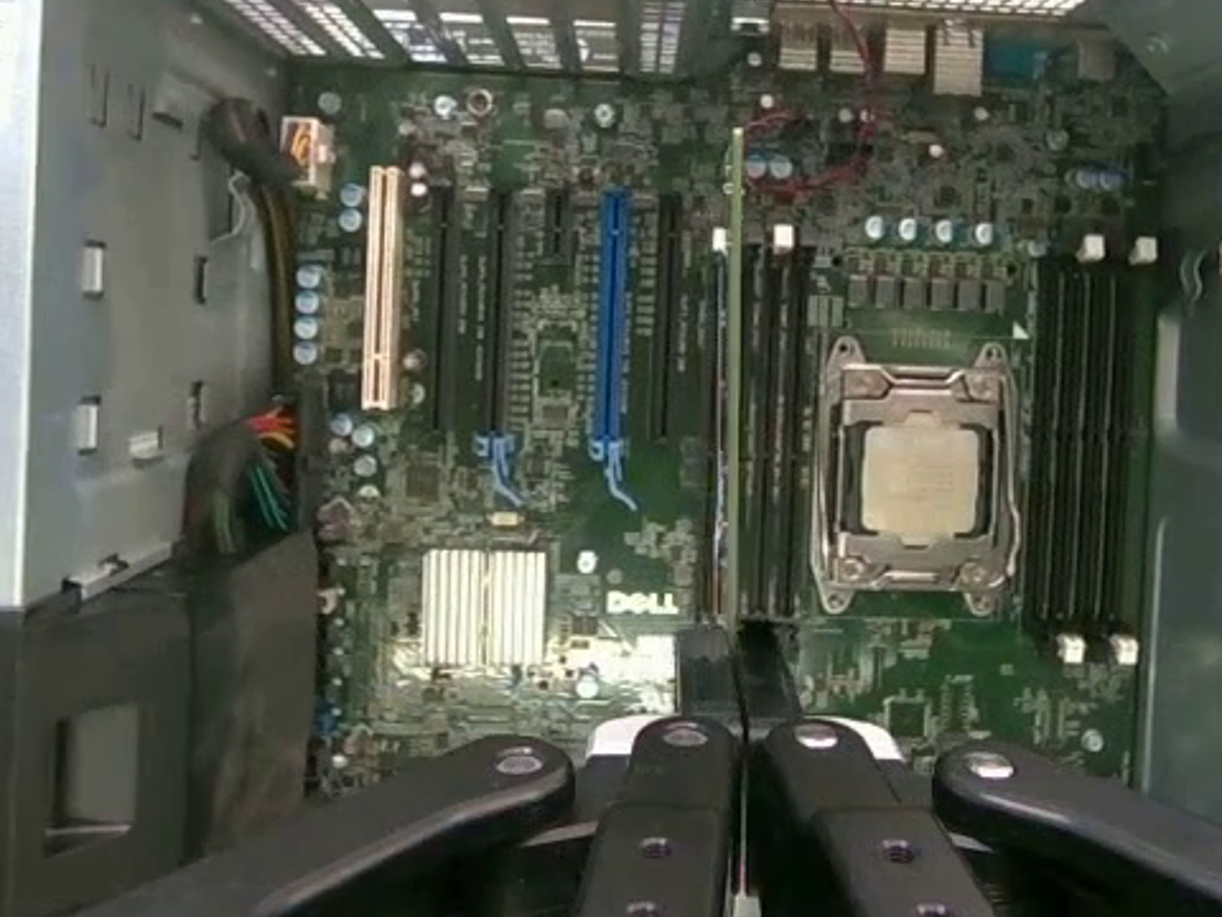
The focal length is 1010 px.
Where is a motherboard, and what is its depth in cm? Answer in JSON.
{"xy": [765, 342], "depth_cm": 37.2}
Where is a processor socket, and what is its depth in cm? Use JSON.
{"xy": [917, 513], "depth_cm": 37.1}
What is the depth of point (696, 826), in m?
0.087
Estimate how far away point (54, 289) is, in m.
0.229
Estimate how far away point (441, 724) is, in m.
0.369
